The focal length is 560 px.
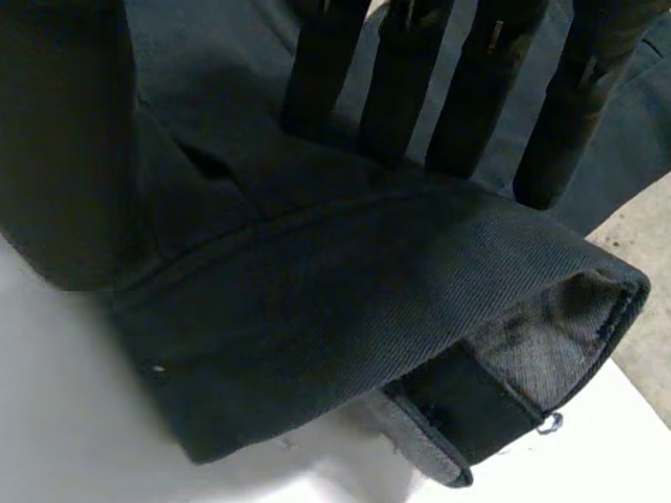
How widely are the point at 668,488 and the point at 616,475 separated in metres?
0.097

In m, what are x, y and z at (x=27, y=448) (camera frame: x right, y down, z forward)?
(-0.058, 0.037, 0.102)

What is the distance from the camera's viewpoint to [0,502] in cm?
9.4

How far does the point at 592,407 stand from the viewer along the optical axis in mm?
384

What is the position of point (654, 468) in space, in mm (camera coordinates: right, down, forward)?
(229, 156, 394)

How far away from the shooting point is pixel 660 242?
0.561 meters

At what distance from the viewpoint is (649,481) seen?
36.1 centimetres

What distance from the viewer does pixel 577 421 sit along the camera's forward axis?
0.338 metres

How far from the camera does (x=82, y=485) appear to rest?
10.5cm

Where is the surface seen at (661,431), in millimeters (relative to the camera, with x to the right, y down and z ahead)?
(306, 169, 514)

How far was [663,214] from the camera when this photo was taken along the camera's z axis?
0.559 metres

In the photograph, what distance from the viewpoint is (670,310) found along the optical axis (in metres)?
0.560

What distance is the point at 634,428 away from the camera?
0.434 meters
